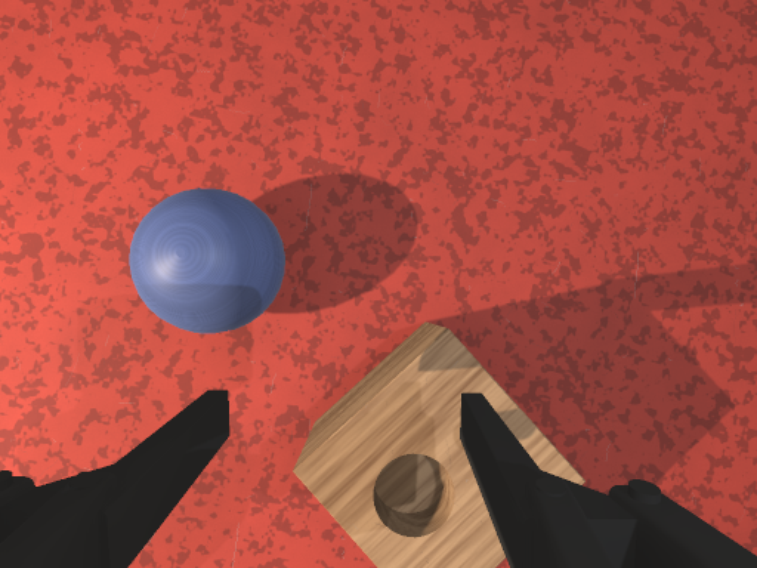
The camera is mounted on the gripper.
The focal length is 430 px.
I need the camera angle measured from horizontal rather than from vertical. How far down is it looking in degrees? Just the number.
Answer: 87
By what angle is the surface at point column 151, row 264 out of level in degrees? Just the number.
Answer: 24
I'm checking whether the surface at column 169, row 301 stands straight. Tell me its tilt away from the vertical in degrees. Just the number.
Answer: 52
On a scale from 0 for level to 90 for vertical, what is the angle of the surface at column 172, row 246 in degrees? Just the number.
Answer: 9
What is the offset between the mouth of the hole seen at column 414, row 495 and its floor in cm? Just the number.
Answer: 1.9
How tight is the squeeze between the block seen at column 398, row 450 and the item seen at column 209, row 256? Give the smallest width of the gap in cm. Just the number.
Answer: 5.8
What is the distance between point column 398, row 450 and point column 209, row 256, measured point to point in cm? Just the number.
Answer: 10.5
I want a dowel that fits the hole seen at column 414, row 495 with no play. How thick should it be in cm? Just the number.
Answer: 3.1
